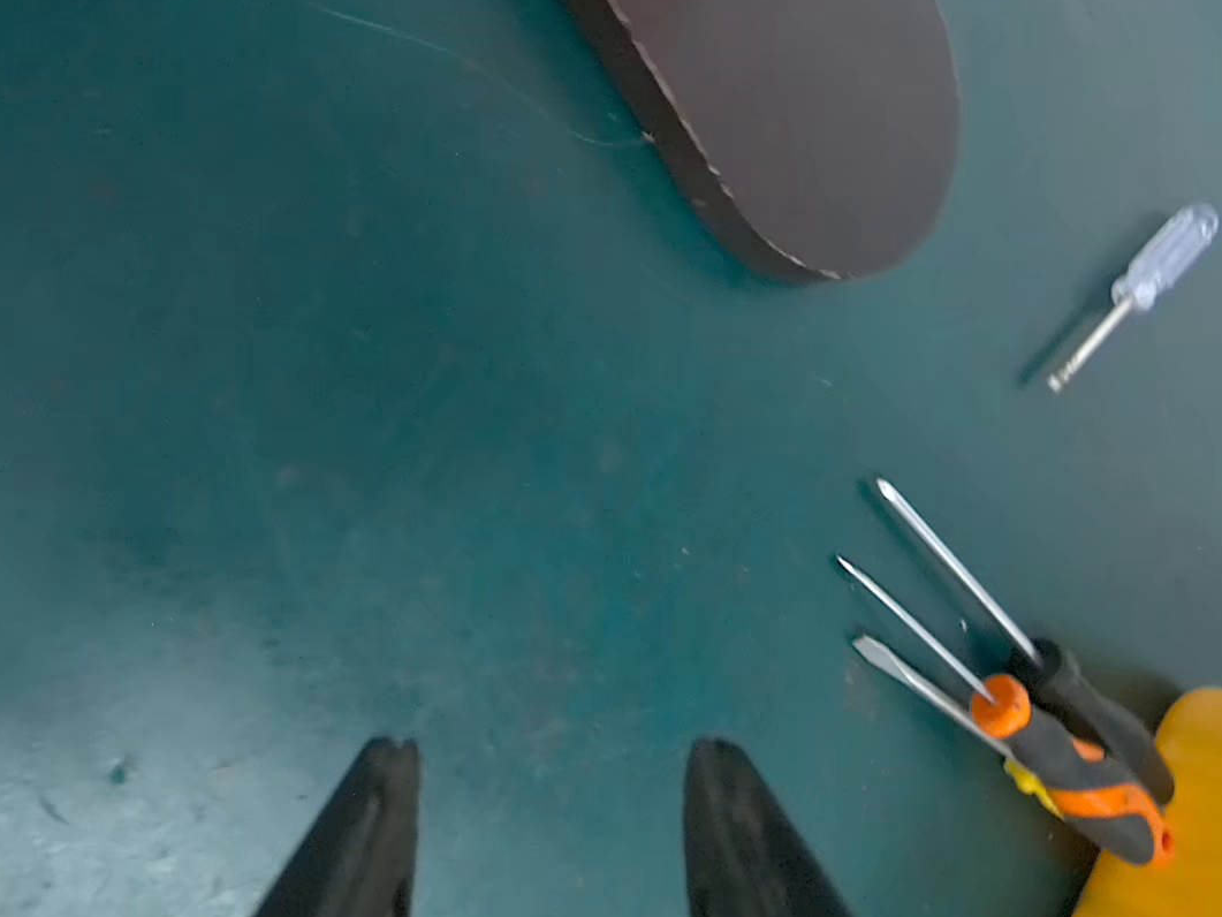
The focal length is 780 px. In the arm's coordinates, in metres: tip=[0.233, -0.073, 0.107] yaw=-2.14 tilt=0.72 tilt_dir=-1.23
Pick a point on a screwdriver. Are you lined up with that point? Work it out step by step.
Screwdriver: at (1161, 263)
Spot straight below the gripper: (356, 613)
Error right in the image ≈ 0.349 m
Error up in the image ≈ 0.104 m
Image right, in the arm's axes = (cos(yaw), sin(yaw)) = (cos(-2.14), sin(-2.14)) = (-0.539, -0.842)
Image up, in the arm's axes = (-sin(yaw), cos(yaw)) = (0.842, -0.539)
Move = error right · image right + error up · image up = 0.349 · (-0.539, -0.842) + 0.104 · (0.842, -0.539) = (-0.101, -0.350) m
Target = tip + move = (0.233, -0.073) + (-0.101, -0.350) = (0.132, -0.423) m
Length of the move = √((-0.101)² + (-0.350)²) = 0.364 m
Lined up (within 0.02 m)? 0.364 ≥ 0.02, so no
